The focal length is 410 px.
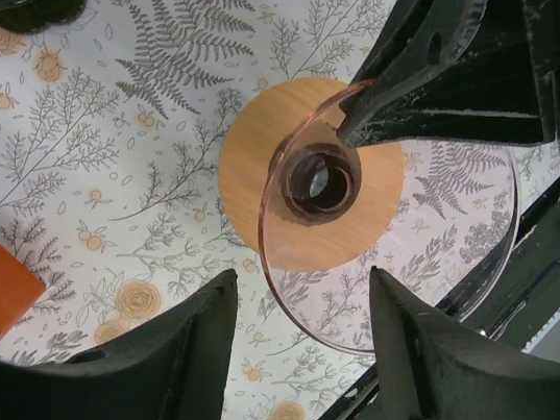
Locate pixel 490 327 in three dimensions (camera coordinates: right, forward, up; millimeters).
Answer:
(253, 468, -141)

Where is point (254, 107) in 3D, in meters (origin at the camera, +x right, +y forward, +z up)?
(-0.014, 0.240, 0.059)

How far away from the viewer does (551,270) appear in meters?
0.476

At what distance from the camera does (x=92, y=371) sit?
58mm

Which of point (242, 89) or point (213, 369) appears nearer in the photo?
point (213, 369)

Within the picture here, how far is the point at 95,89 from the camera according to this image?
35.3 cm

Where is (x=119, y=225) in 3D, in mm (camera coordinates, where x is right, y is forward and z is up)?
(-142, 372, -14)

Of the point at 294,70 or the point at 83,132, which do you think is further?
the point at 294,70

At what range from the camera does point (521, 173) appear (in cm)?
45.0

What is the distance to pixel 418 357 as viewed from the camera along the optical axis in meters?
0.082

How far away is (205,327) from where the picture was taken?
0.338 feet

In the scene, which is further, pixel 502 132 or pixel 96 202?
pixel 96 202

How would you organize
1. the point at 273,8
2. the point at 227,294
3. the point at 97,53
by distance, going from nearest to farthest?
the point at 227,294 < the point at 97,53 < the point at 273,8

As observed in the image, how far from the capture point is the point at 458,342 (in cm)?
7.8

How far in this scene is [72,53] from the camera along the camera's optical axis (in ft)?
1.136

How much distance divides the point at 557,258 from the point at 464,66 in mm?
465

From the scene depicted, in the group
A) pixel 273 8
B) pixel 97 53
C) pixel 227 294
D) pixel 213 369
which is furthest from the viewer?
pixel 273 8

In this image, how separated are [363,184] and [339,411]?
308 millimetres

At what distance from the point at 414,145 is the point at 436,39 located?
328 mm

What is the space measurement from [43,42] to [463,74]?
339mm

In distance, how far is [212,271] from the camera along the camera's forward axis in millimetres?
395

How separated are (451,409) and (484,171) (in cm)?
43.0

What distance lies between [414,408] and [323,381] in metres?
0.380
